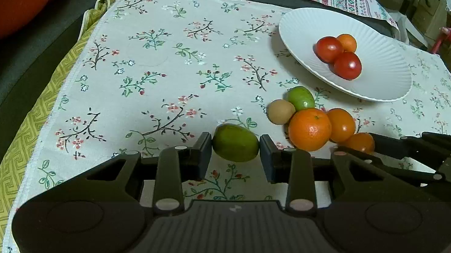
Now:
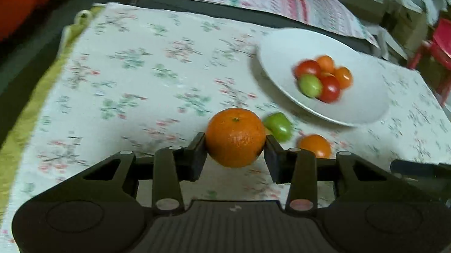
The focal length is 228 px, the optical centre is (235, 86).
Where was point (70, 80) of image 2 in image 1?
[90, 60]
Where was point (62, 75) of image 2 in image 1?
[82, 56]
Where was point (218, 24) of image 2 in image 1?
[237, 5]
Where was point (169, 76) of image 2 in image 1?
[189, 54]
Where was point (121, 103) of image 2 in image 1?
[141, 80]
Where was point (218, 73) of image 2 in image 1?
[238, 50]
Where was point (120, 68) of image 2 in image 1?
[140, 48]
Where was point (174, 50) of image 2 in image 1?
[193, 30]
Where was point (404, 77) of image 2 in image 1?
[425, 61]
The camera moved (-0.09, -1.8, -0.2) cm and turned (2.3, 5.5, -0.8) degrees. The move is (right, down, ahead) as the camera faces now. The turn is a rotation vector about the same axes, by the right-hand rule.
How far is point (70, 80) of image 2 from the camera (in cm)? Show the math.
In image 1: (90, 60)
Lens distortion: too large to triangulate
Estimated depth ≈ 22.5 cm
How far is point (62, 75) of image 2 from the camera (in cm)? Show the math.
In image 1: (82, 56)
Lens distortion: too large to triangulate
Estimated depth ≈ 22.5 cm
